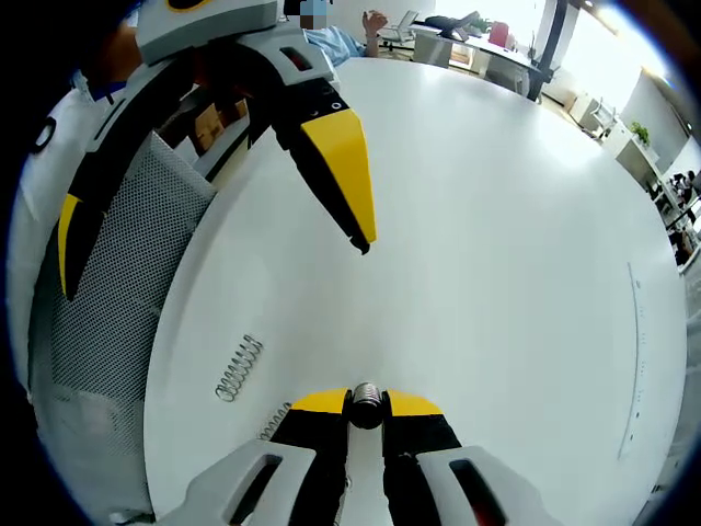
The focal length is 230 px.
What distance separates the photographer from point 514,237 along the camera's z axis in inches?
7.16

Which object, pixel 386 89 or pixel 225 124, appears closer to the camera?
pixel 386 89

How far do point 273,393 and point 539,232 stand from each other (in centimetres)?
28.1

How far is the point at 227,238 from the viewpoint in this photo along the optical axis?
18.9cm

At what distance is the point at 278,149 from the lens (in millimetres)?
231

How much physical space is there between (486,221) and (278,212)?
0.191 metres

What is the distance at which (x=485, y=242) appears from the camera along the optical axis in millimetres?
180

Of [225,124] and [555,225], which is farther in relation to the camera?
[225,124]

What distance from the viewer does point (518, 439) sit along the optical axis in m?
0.120

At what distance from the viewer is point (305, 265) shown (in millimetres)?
176

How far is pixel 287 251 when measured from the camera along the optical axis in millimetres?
181

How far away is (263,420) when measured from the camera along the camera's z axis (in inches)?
5.33

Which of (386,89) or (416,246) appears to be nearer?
(416,246)

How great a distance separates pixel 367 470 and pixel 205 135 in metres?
1.752

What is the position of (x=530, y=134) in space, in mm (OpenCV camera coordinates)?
(288, -247, 254)

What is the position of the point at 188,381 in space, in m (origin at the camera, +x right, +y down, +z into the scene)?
(-0.144, 0.085, 0.143)

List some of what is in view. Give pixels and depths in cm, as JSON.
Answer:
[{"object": "held pin", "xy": [366, 403], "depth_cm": 9.3}]

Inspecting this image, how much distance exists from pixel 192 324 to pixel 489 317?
24.4cm
